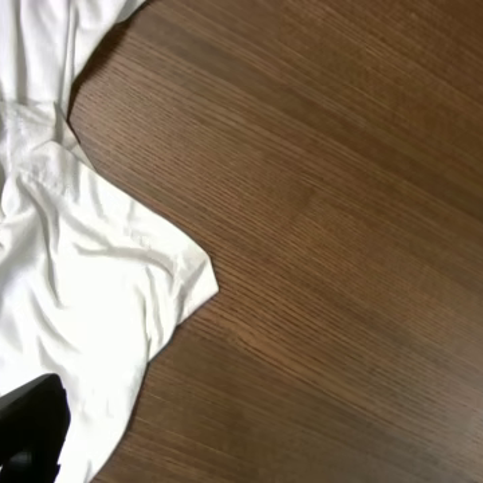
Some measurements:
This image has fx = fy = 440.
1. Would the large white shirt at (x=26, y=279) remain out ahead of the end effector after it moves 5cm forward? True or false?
true
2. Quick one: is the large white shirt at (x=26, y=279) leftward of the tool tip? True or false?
true
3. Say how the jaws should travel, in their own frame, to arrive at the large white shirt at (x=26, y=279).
left: 12.8cm / down: 4.1cm / forward: 11.6cm
